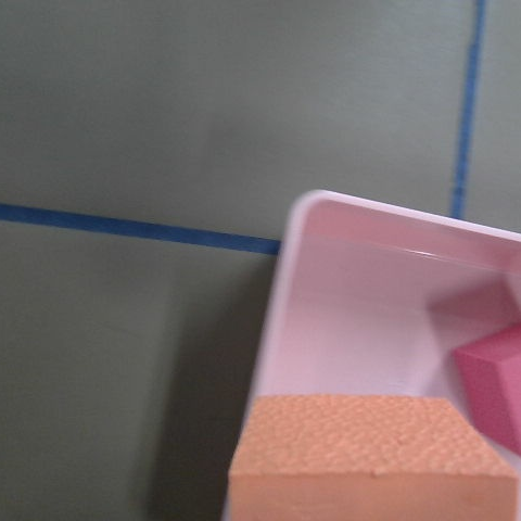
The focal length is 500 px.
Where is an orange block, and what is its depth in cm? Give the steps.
Position in the image: (375, 461)
Endpoints: (233, 457), (500, 457)
Size in pixels = 500 - 233 = 267 px
Actual size ~ 5.8 cm
Depth = focal length * actual size / size in pixels = 500 * 5.8 / 267 = 10.9 cm
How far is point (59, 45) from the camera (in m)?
0.31
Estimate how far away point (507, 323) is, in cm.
36.4
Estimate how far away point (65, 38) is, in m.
0.31
